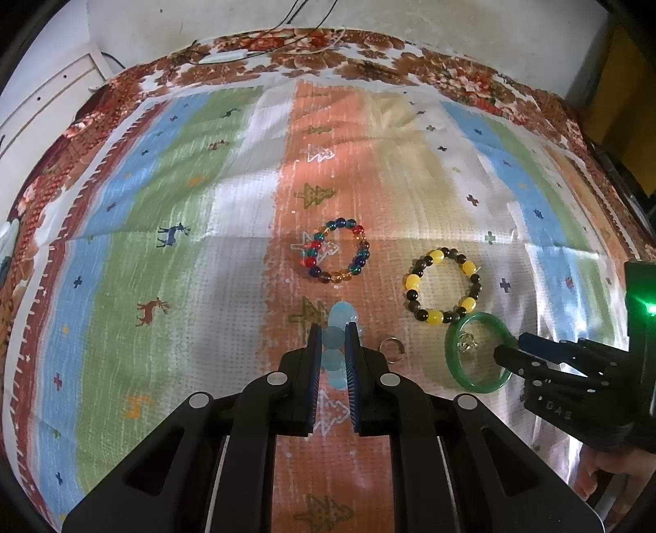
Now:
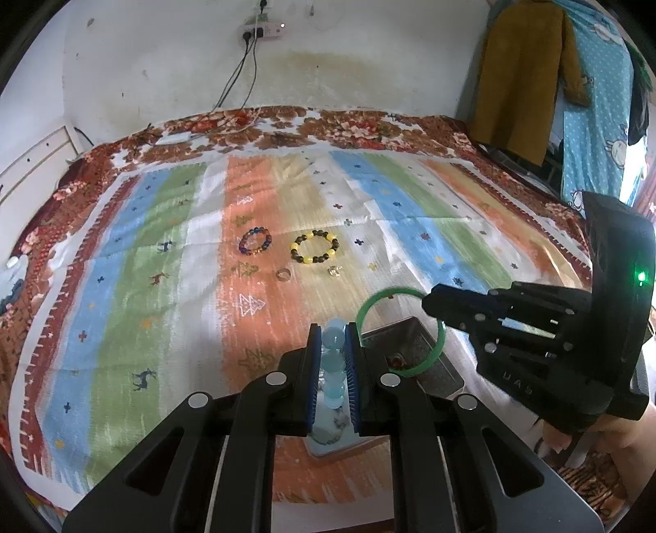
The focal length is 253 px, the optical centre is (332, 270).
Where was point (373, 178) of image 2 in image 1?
[503, 159]
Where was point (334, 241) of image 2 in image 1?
[475, 278]
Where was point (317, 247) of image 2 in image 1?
[447, 288]
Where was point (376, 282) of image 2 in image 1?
hidden
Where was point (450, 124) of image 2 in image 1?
[564, 107]
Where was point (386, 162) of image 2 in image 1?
[509, 136]
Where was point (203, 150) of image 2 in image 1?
[262, 71]
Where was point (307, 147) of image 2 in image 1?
[410, 88]
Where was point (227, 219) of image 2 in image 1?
[287, 190]
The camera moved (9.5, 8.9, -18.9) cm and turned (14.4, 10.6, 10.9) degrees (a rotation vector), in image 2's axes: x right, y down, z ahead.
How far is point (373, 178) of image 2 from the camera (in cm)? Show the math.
In image 1: (503, 159)
Lens distortion: too large to triangulate
Depth ≈ 62.7 cm
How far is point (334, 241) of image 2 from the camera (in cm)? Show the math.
In image 1: (475, 278)
Lens distortion: too large to triangulate
Depth ≈ 41.7 cm
